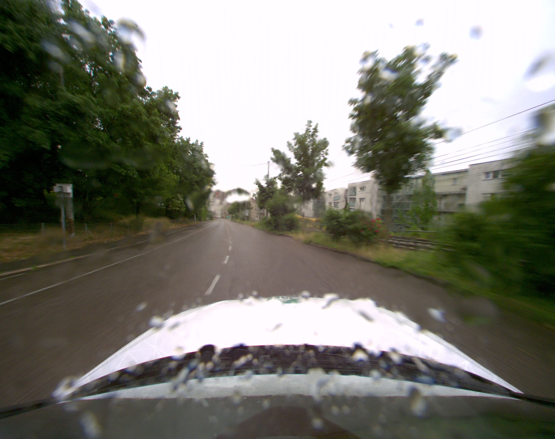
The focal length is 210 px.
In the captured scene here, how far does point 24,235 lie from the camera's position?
10604mm

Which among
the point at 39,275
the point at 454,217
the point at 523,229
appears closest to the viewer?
the point at 523,229

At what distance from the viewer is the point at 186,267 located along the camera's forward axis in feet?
22.3

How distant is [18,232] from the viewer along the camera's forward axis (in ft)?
37.2

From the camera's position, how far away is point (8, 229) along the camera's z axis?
1141 centimetres

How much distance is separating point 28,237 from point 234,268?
11470 mm

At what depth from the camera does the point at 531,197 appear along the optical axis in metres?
3.04

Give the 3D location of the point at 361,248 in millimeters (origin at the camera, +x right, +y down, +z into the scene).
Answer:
(3093, 1155, 8005)

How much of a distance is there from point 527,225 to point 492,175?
0.86 metres

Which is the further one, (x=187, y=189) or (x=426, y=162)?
(x=187, y=189)

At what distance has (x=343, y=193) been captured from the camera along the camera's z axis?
5973cm

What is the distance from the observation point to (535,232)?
305 cm

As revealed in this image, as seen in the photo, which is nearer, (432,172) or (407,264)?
(407,264)

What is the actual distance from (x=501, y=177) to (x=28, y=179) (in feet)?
55.4

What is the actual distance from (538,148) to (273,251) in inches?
329

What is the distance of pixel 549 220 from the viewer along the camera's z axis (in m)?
2.89

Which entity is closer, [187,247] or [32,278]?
[32,278]

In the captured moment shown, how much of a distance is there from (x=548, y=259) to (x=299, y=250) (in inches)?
291

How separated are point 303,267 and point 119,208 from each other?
27.6m

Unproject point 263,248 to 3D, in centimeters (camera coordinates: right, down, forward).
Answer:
(-89, 153, 1048)

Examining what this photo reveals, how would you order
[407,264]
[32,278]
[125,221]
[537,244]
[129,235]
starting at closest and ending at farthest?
[537,244], [407,264], [32,278], [129,235], [125,221]

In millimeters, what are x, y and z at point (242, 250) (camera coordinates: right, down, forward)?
(-1869, 1550, 9975)

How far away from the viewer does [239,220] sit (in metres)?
74.3
